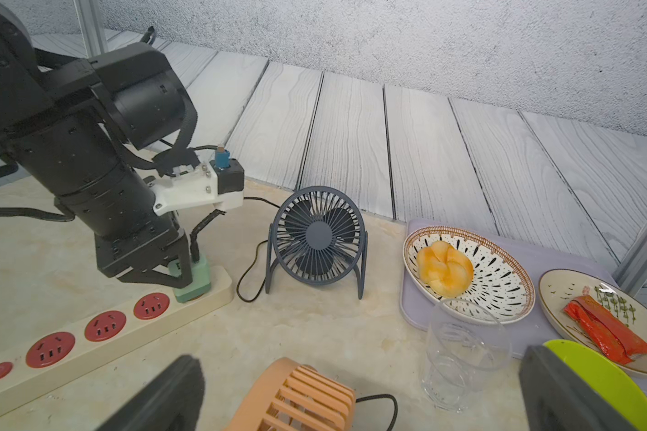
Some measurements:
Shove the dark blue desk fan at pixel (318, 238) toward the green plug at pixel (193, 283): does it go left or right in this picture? Left
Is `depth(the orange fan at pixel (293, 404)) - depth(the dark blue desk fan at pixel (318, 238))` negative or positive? Negative
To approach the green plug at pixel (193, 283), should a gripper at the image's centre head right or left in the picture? Left
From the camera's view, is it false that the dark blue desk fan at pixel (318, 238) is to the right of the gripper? Yes
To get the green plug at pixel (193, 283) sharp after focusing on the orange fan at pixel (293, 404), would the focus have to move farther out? Yes
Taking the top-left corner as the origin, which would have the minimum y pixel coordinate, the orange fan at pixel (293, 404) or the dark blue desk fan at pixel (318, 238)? The dark blue desk fan
